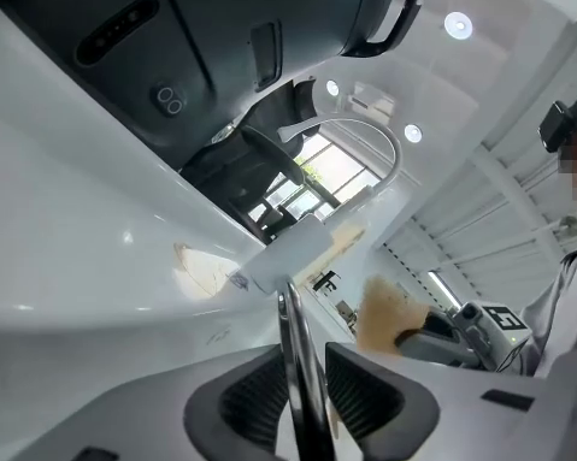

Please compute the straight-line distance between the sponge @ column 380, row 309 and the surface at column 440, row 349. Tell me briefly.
About 6.8 centimeters, straight-line.
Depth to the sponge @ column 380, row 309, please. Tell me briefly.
It's roughly 13.5 centimeters from the lens.
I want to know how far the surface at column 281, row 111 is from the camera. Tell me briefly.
The depth is 80.7 centimeters.
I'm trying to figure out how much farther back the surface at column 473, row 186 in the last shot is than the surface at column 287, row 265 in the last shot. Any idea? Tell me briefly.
It's 186.5 centimeters deeper.
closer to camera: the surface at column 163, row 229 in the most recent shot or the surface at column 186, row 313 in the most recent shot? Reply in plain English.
The surface at column 186, row 313 in the most recent shot, by the look of it.
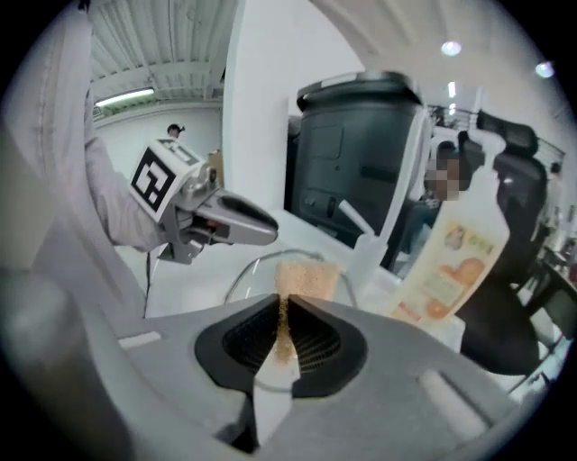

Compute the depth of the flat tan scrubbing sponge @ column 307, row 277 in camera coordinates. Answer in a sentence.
The camera is 12.3 centimeters from the flat tan scrubbing sponge @ column 307, row 277.
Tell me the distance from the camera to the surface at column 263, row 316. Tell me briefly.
Roughly 8.3 centimeters.
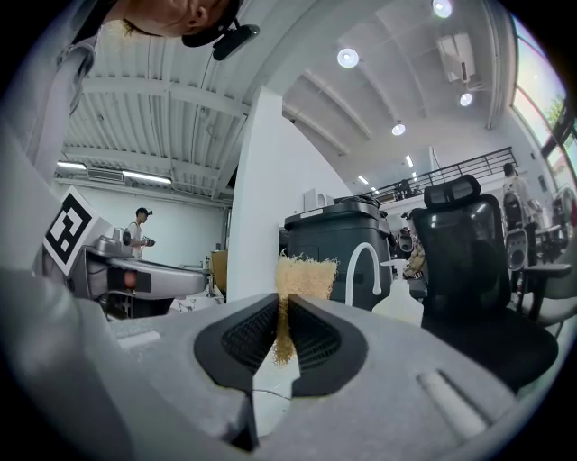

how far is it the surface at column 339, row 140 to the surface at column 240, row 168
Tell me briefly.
About 563.4 centimeters apart.
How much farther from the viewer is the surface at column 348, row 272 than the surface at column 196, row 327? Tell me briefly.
Looks like 25.0 centimeters.
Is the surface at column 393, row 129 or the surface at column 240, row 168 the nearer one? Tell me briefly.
Looks like the surface at column 240, row 168.
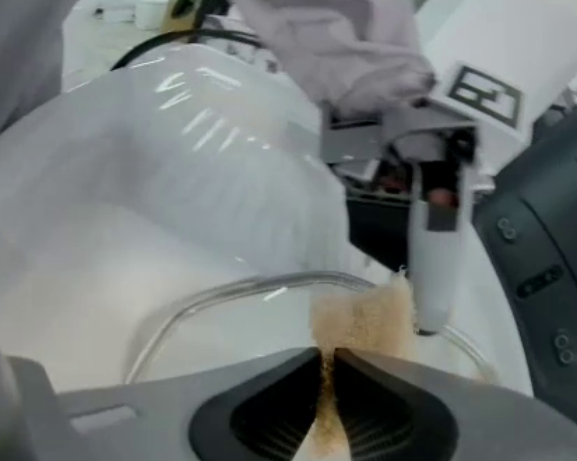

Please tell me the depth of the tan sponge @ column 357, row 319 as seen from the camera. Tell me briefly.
Estimated at 11.4 centimeters.
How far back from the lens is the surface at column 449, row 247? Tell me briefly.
About 9.3 centimeters from the camera.
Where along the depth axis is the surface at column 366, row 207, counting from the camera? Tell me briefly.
Roughly 16.4 centimeters from the viewpoint.
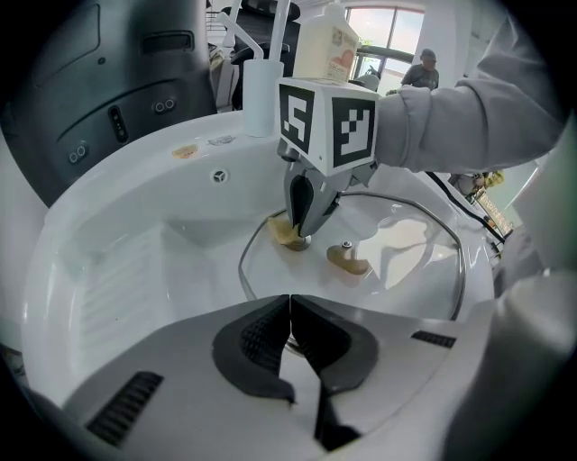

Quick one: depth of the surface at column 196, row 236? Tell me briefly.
19.0 centimeters.
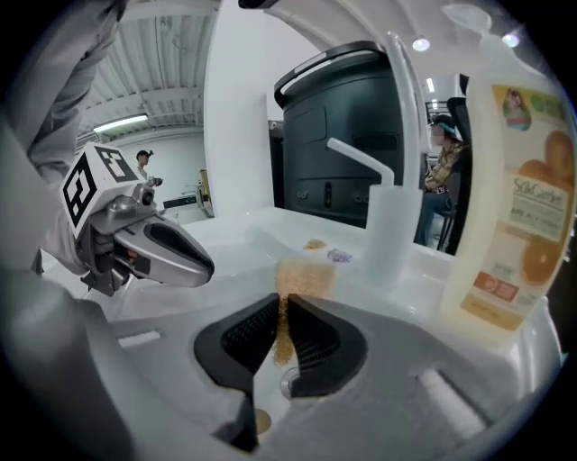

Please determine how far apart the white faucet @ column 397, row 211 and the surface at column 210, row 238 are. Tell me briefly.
41.0 centimeters or so.
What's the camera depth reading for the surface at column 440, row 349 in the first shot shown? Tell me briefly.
Maybe 10.4 centimeters.
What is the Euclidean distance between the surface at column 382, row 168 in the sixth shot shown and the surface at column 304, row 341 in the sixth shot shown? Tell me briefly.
I get 17.5 centimeters.
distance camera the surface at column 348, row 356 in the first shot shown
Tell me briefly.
7.7 centimeters.
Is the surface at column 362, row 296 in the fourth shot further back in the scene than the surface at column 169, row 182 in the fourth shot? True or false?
False.
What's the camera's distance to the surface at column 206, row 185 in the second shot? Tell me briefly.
Approximately 15.5 centimeters.
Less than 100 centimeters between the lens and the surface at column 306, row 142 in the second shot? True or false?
True.
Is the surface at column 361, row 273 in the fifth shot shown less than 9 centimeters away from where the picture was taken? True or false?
False.
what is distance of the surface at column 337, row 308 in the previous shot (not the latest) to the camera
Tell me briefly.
Around 7.8 centimeters.
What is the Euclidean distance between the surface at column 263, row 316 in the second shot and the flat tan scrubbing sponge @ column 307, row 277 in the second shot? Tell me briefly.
Best guess: 5.6 centimeters.
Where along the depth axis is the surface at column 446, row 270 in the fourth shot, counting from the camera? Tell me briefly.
Maybe 9.3 centimeters.
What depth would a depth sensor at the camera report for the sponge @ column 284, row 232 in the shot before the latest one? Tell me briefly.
It's 22.0 centimeters away.
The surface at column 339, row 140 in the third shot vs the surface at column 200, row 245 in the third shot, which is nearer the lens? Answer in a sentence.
The surface at column 200, row 245 in the third shot is the nearer one.
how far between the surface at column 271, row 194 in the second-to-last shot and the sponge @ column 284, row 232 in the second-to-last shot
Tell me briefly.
The distance is about 8.4 centimeters.
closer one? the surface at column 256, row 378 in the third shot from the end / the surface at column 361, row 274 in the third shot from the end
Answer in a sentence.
The surface at column 256, row 378 in the third shot from the end is nearer the lens.
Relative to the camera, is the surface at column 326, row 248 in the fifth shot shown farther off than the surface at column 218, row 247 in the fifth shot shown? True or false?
True.
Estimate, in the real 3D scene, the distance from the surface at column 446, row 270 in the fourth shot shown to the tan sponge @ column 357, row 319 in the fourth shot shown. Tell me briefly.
Around 5.9 centimeters.
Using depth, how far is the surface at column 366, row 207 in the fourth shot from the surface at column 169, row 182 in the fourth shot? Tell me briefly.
The distance is about 18.4 centimeters.
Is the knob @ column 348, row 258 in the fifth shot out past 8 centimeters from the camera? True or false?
True.
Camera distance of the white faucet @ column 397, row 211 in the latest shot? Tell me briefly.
Roughly 10.8 centimeters.
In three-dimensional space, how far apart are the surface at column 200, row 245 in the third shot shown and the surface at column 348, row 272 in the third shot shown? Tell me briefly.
Best guess: 384.2 centimeters.
